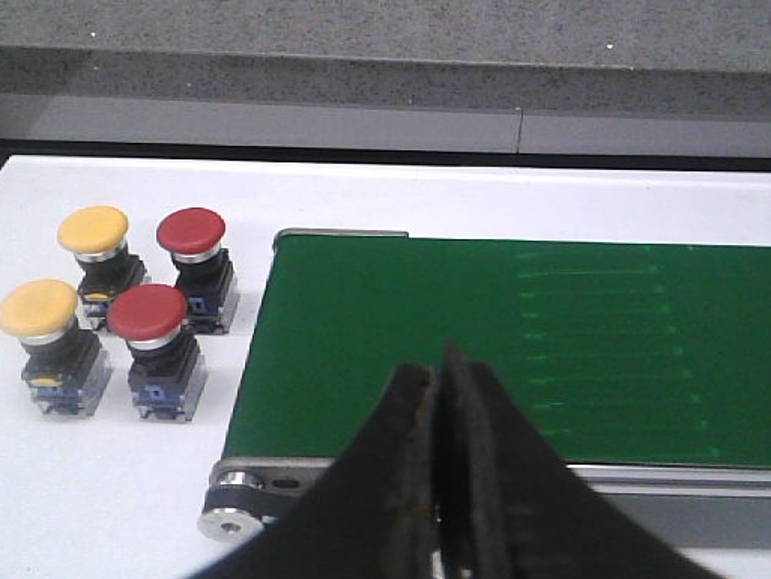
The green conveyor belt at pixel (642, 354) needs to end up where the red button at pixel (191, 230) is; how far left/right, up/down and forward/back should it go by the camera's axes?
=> Left: 0.248m, then up: 0.063m, then forward: 0.057m
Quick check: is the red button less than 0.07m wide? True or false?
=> True
